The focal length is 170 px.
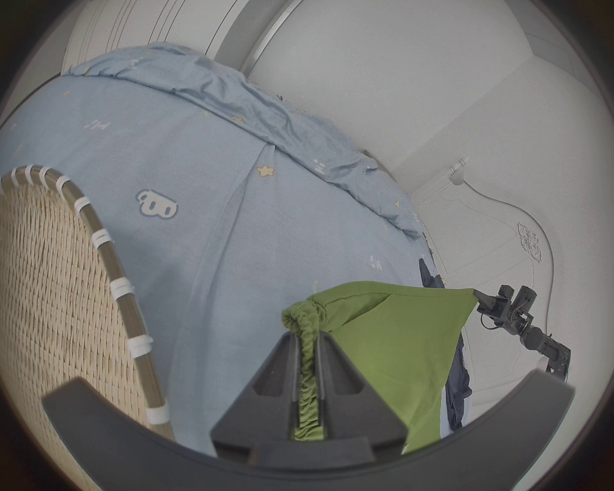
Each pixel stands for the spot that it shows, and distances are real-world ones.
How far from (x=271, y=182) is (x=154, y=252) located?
0.215m

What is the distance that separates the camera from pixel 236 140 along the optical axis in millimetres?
281

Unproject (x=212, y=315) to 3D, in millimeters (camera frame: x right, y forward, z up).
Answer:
(-86, 132, -63)

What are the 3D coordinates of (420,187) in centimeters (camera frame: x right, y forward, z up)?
(88.1, 108.6, 45.4)

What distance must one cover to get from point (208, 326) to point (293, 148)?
40.6cm

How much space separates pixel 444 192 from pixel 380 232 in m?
0.905

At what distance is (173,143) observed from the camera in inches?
7.34

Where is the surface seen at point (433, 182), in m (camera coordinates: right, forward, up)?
(0.939, 0.996, 0.473)

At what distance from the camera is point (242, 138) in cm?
29.7

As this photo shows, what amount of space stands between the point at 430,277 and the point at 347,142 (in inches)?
23.56

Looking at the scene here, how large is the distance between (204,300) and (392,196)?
676 mm

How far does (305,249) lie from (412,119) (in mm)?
1639

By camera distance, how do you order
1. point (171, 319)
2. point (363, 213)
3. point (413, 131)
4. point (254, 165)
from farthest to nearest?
1. point (413, 131)
2. point (363, 213)
3. point (254, 165)
4. point (171, 319)

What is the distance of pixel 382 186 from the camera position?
57.2cm

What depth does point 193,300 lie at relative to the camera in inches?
5.01

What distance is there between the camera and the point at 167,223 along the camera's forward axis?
0.141 m

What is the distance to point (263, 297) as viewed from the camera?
0.172m

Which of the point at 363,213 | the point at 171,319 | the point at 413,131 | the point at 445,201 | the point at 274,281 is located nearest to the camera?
the point at 171,319

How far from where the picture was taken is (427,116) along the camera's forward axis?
1.008 metres

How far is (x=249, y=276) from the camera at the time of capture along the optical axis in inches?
6.85

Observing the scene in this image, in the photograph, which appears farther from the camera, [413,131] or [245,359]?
[413,131]

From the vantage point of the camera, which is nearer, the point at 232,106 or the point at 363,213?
the point at 232,106

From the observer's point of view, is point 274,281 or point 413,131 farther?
point 413,131
